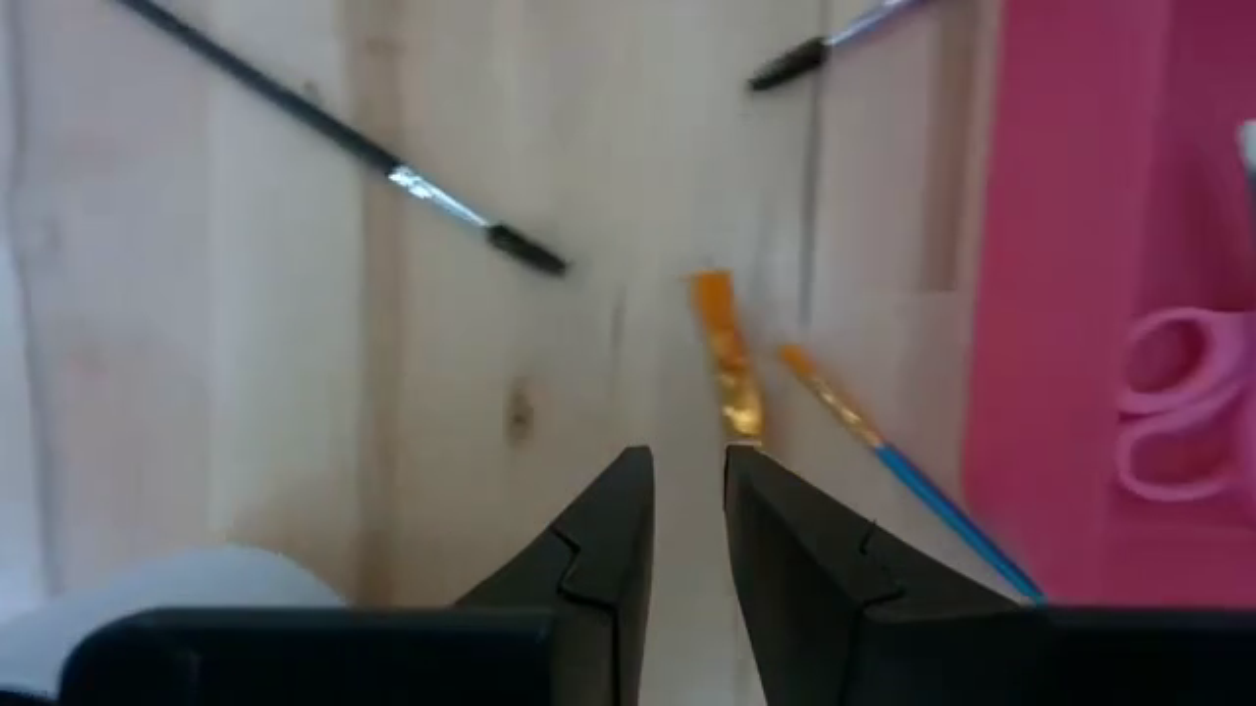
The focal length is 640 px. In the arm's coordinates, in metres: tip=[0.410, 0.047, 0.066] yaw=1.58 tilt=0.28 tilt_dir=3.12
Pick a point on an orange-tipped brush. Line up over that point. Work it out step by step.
Orange-tipped brush: pixel (727, 363)
Where the gripper would land: (667, 406)
Error right in the picture ~ 0.017 m
Error up in the picture ~ 0.012 m
Picture right, in the arm's axes = (cos(yaw), sin(yaw)) = (cos(1.58), sin(1.58)) = (-0.009, 1.000)
Picture up, in the arm's axes = (-sin(yaw), cos(yaw)) = (-1.000, -0.009)
Move = error right * picture right + error up * picture up = 0.017 * (-0.009, 1.000) + 0.012 * (-1.000, -0.009) = (-0.012, 0.017) m
Target = tip + move = (0.410, 0.047) + (-0.012, 0.017) = (0.398, 0.064) m
Length of the move = sqrt((-0.012)**2 + 0.017**2) = 0.021 m
Lined up before moving (within 0.02 m)? 0.021 >= 0.02, so no
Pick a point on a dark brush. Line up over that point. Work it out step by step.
Dark brush: pixel (354, 140)
Where the gripper would land: (667, 406)
Error right in the picture ~ -0.087 m
Error up in the picture ~ 0.076 m
Picture right, in the arm's axes = (cos(yaw), sin(yaw)) = (cos(1.58), sin(1.58)) = (-0.009, 1.000)
Picture up, in the arm's axes = (-sin(yaw), cos(yaw)) = (-1.000, -0.009)
Move = error right * picture right + error up * picture up = -0.087 * (-0.009, 1.000) + 0.076 * (-1.000, -0.009) = (-0.075, -0.088) m
Target = tip + move = (0.410, 0.047) + (-0.075, -0.088) = (0.335, -0.041) m
Length of the move = sqrt((-0.075)**2 + (-0.088)**2) = 0.116 m
Lined up before moving (within 0.02 m)? 0.116 >= 0.02, so no
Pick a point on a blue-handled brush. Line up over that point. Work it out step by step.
Blue-handled brush: pixel (907, 475)
Where the gripper would land: (667, 406)
Error right in the picture ~ 0.071 m
Error up in the picture ~ -0.022 m
Picture right, in the arm's axes = (cos(yaw), sin(yaw)) = (cos(1.58), sin(1.58)) = (-0.009, 1.000)
Picture up, in the arm's axes = (-sin(yaw), cos(yaw)) = (-1.000, -0.009)
Move = error right * picture right + error up * picture up = 0.071 * (-0.009, 1.000) + (-0.022) * (-1.000, -0.009) = (0.021, 0.071) m
Target = tip + move = (0.410, 0.047) + (0.021, 0.071) = (0.431, 0.118) m
Length of the move = sqrt(0.021**2 + 0.071**2) = 0.074 m
Lined up before moving (within 0.02 m)? 0.074 >= 0.02, so no
